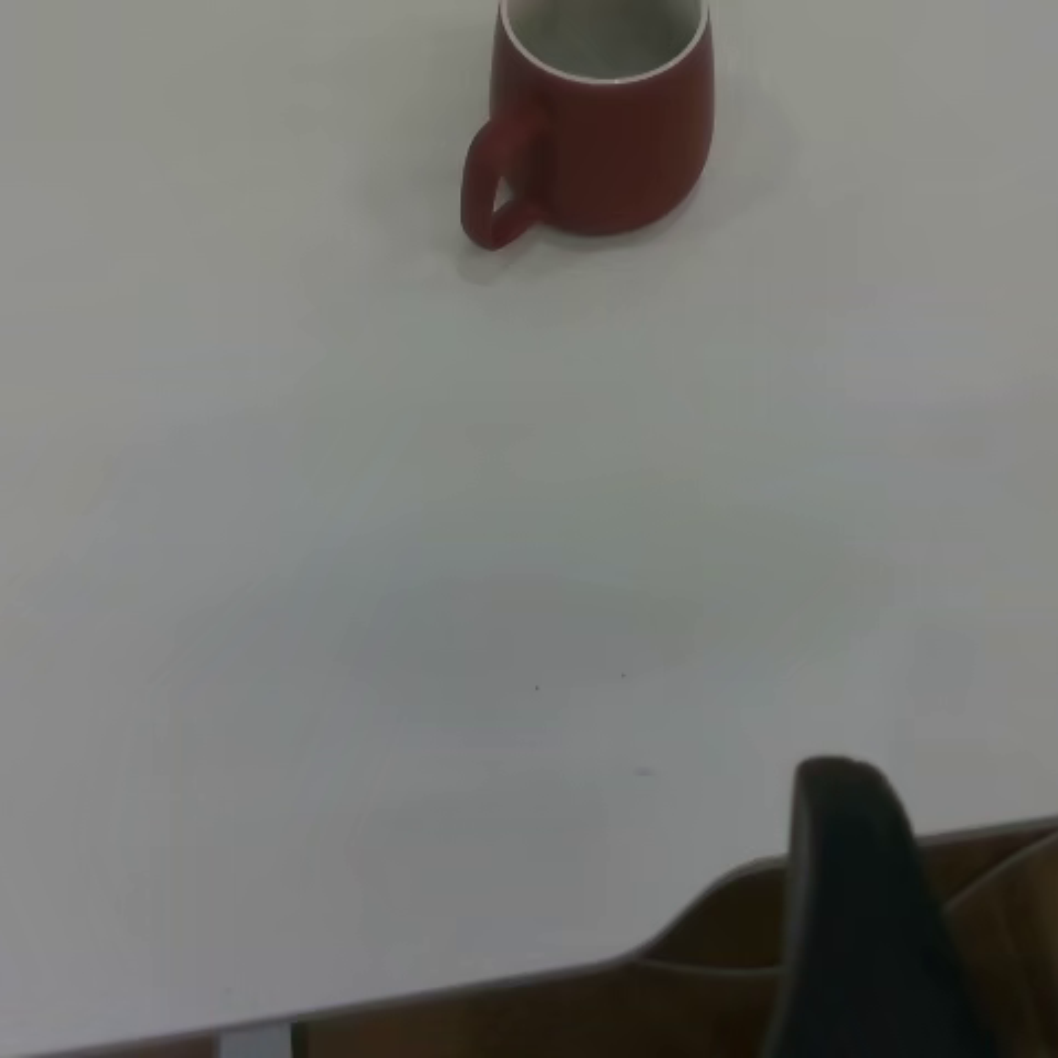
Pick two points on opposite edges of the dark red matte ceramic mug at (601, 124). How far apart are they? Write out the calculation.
Real size ≈ 9.2 cm
Endpoints: (486, 124), (710, 124)
Size in the image = 710 − 486 = 224 px
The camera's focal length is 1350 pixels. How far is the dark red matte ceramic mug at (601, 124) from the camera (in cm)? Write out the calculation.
Depth = focal length × real size / size in the image = 1350 × 9.2 / 224 = 55.4 cm
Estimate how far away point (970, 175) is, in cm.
57.8
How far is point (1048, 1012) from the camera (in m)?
1.208
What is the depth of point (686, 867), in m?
0.451
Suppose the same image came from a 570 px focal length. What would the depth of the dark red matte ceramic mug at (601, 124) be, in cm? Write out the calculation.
Depth = focal length × real size / size in the image = 570 × 9.2 / 224 = 23.4 cm
